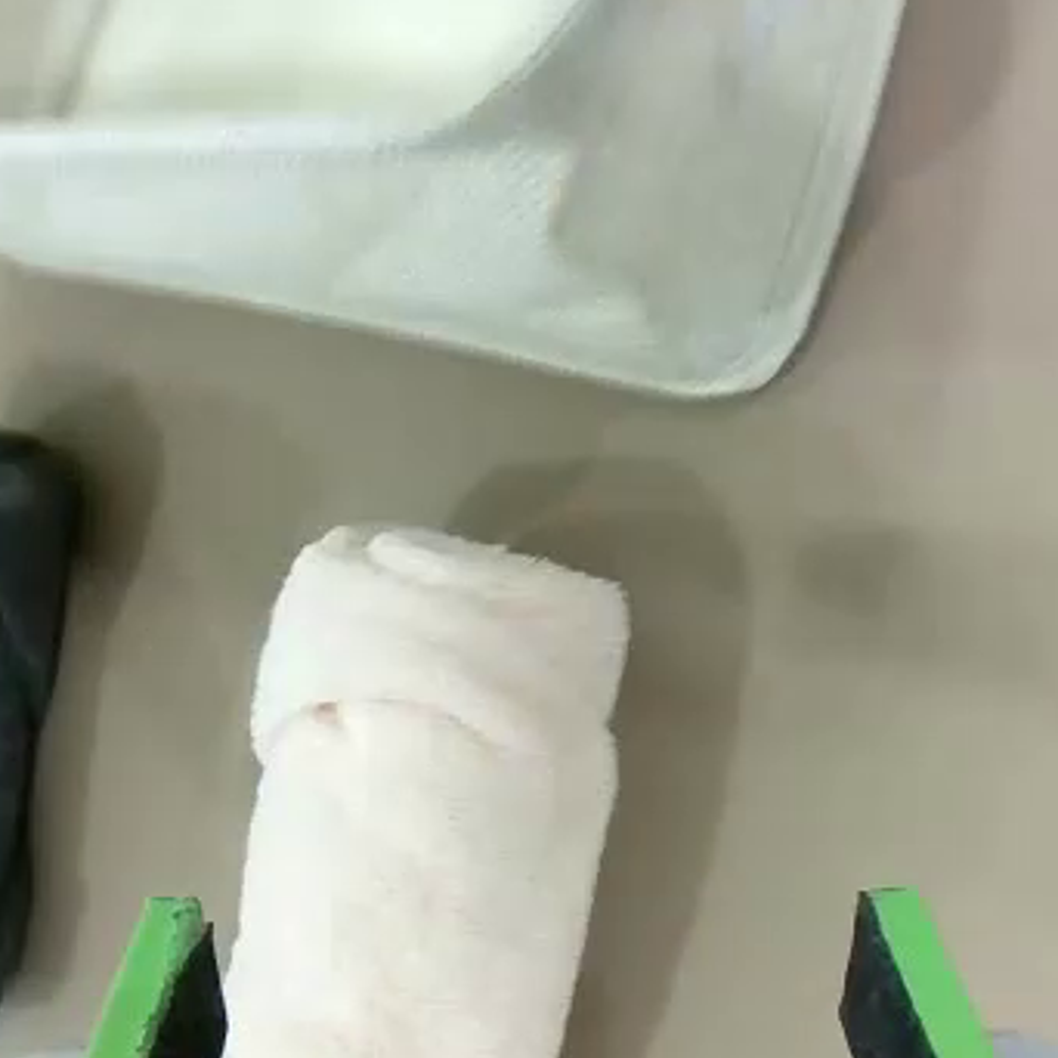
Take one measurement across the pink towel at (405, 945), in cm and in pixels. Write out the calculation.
Real size ≈ 7.3 cm
Endpoints: (238, 923), (578, 969)
Apparent size = √((578 − 238)² + (969 − 923)²) = 343 px
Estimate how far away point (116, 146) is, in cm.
15.6
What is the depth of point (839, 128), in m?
0.224
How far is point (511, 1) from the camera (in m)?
0.269
